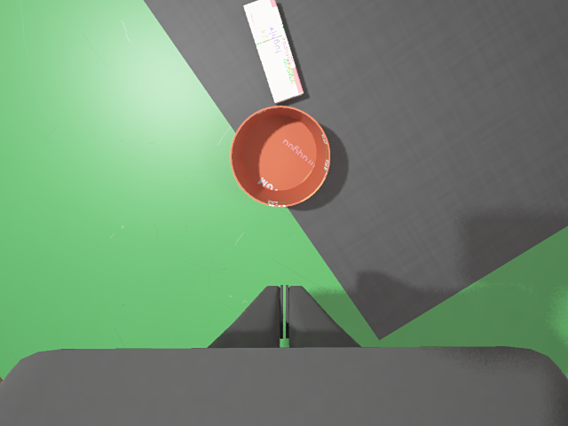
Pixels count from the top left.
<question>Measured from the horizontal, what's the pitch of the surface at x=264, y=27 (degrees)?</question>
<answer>0°</answer>
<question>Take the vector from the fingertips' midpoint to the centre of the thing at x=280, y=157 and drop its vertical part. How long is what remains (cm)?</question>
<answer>4.7 centimetres</answer>
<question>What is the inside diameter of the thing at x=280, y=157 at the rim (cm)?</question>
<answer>6.5 centimetres</answer>
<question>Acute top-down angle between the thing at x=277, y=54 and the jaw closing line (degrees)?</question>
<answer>72°</answer>
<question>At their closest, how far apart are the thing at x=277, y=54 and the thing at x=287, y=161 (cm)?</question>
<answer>0.5 centimetres</answer>
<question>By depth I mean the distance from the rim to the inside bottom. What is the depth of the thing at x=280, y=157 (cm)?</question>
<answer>4.6 centimetres</answer>
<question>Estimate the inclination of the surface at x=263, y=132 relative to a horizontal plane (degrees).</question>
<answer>0°</answer>
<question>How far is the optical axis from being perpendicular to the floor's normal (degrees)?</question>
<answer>77°</answer>
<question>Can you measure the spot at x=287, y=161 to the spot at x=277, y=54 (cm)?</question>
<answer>7.9 centimetres</answer>
